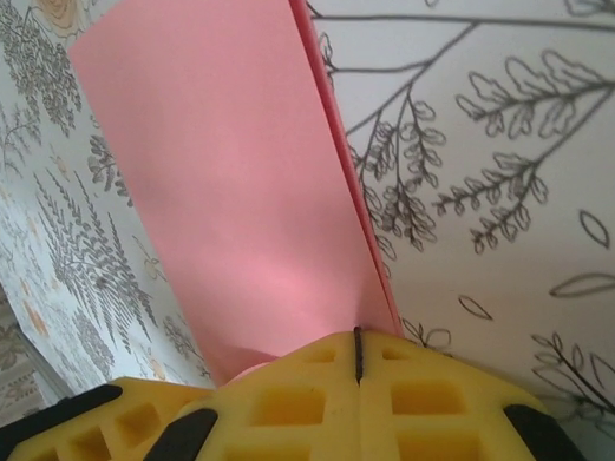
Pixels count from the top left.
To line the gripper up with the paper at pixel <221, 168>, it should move 3.2 centimeters to the left and 2.9 centimeters up.
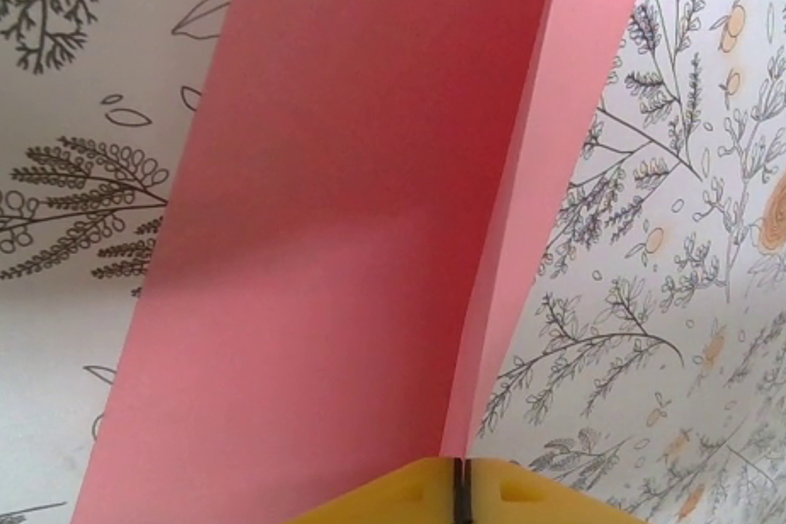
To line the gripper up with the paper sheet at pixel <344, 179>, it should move 2.2 centimeters to the left and 2.9 centimeters up.
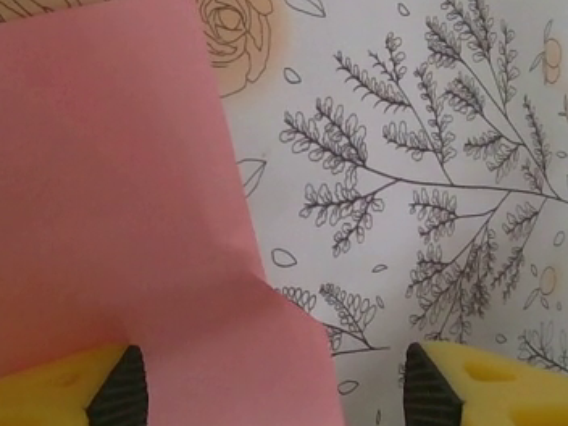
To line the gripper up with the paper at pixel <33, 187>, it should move 3.6 centimeters to the left and 2.5 centimeters up.
